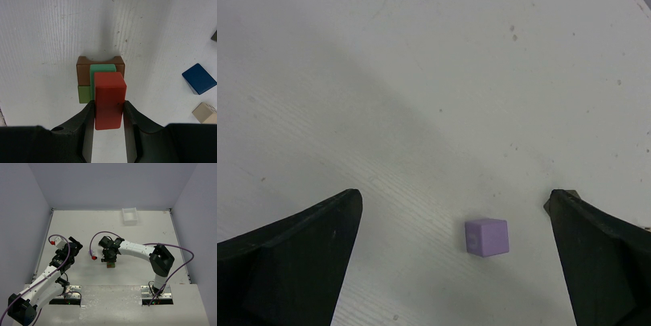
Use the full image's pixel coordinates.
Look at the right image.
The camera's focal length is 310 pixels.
**What distance is the purple cube seen at [486, 237] from the robot's fingertips? (in centimeters)**
14.1 cm

